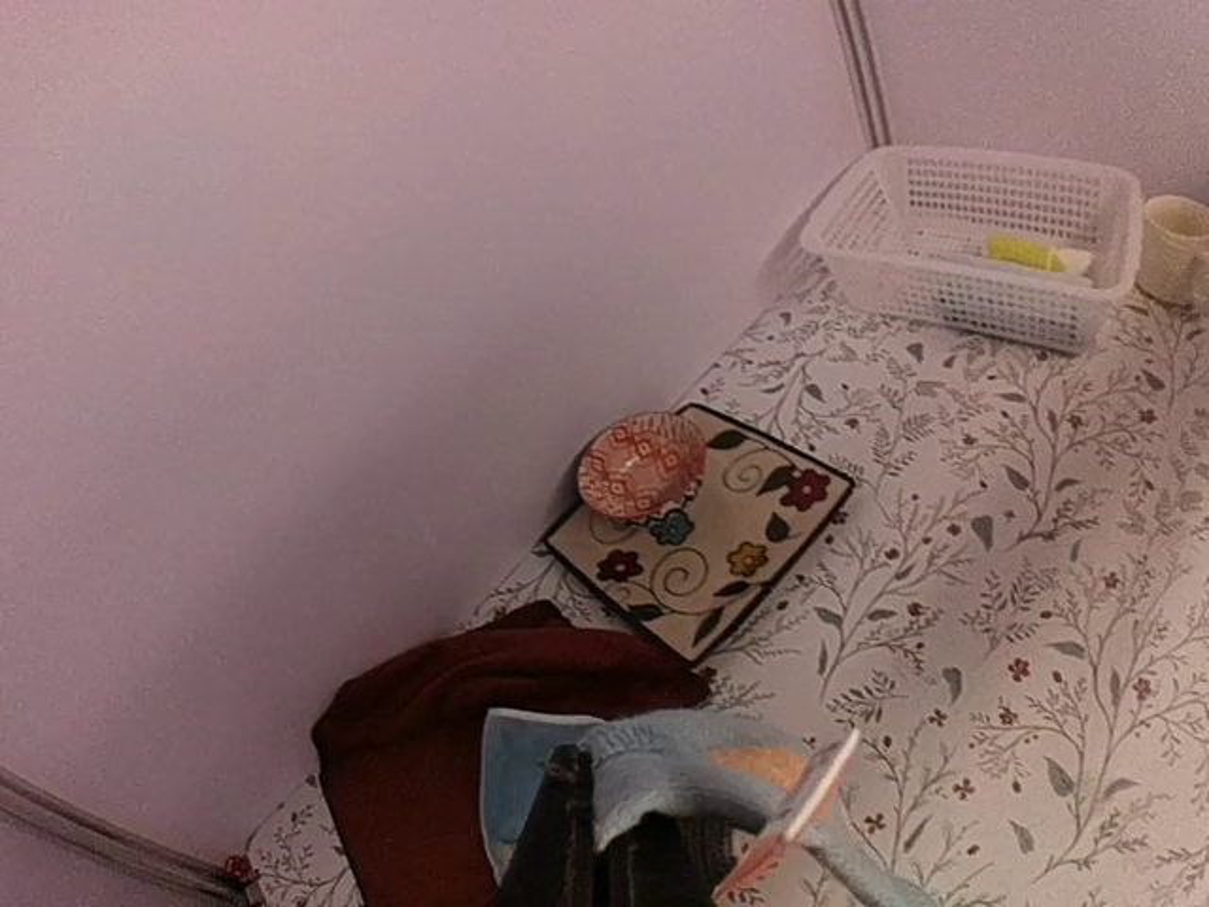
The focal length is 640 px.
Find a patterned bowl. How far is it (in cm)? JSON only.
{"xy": [645, 463], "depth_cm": 60.0}
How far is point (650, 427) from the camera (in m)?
0.592
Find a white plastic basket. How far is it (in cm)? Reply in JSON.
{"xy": [909, 206], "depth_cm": 72.7}
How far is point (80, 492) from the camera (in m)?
0.340
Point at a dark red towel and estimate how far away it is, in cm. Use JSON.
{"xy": [401, 732], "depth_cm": 51.2}
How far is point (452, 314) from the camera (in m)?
0.491
